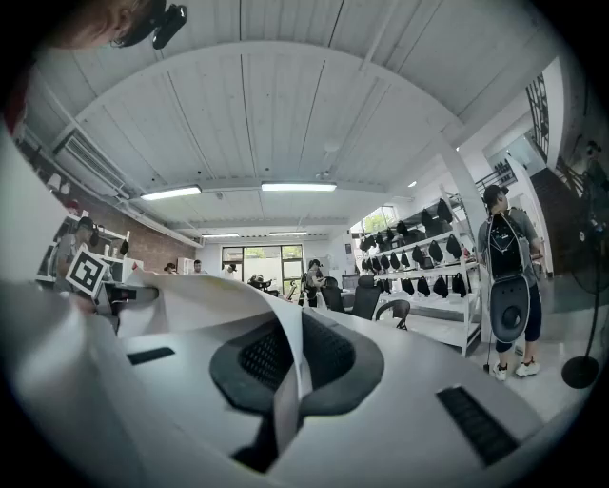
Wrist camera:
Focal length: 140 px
farther of pixel x=359, y=166 and pixel x=293, y=273	Pixel x=293, y=273
depth of pixel x=351, y=164	216 centimetres
pixel x=380, y=144 camera depth	172 centimetres
pixel x=293, y=273 distance from pixel x=351, y=164	427 centimetres
